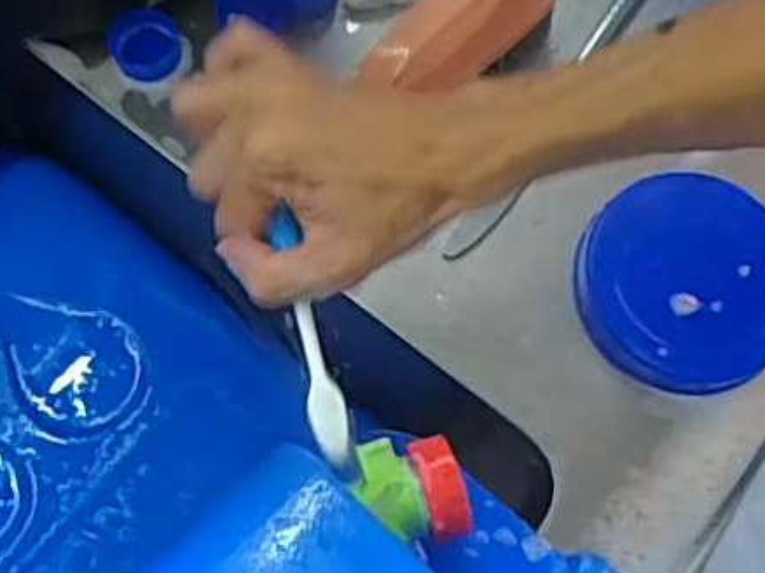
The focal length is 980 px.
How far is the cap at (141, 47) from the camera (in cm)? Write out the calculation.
Edges: (106, 45), (185, 45)
Physical size ≈ 4.7 cm
Size in pixels = 185 - 106 = 79 px
Depth = focal length × physical size / size in pixels = 980 × 4.7 / 79 = 58.3 cm
